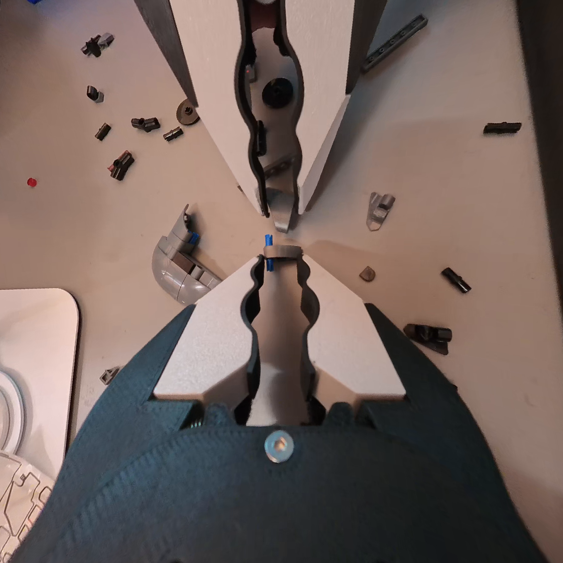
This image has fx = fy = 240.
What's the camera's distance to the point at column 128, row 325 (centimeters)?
It's 18.8 centimeters away.

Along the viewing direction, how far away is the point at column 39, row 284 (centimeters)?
The depth is 21.7 centimeters.

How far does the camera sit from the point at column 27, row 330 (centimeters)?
Approximately 21.0 centimeters.

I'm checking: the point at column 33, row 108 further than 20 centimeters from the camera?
yes

